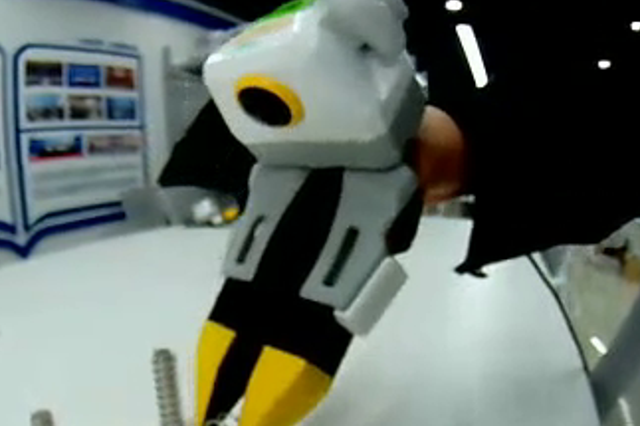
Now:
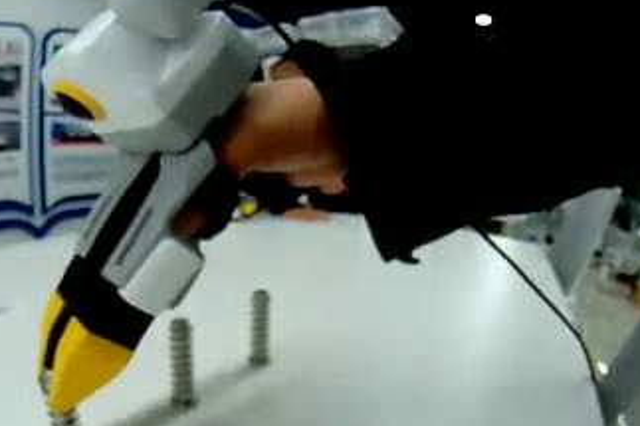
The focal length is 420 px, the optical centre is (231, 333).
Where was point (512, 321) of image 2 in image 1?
[501, 314]
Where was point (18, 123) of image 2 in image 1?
out of view
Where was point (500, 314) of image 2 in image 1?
[489, 306]
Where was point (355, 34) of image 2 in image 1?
hidden
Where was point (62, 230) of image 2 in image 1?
[47, 247]
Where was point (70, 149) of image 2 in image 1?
[48, 164]
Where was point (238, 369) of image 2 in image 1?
hidden
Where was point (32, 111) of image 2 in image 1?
[8, 129]
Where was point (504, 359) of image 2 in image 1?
[495, 354]
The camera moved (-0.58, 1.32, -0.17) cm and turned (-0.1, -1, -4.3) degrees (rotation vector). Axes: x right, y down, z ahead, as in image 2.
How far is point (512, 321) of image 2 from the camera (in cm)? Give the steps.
In image 1: (501, 314)
Lens distortion: too large to triangulate
Depth by eye: about 43.0 cm
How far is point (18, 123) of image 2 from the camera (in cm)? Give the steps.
In image 1: out of view, so can't triangulate
Depth by eye: about 182.7 cm
